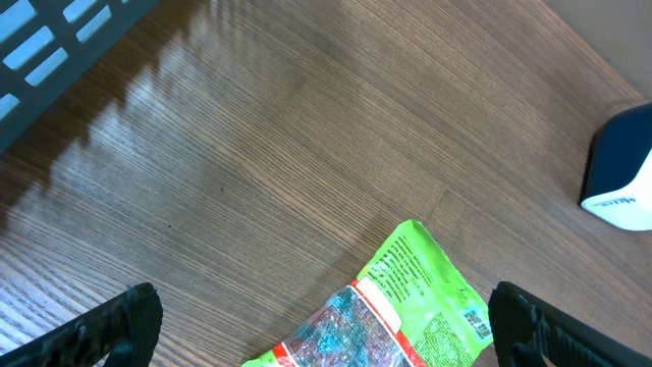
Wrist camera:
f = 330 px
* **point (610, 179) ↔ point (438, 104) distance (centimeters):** 19.4
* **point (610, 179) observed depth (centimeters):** 33.3
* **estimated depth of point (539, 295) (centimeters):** 32.8
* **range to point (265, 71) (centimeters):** 27.8
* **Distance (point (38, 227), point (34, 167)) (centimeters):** 4.0
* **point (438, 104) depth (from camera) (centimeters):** 32.7
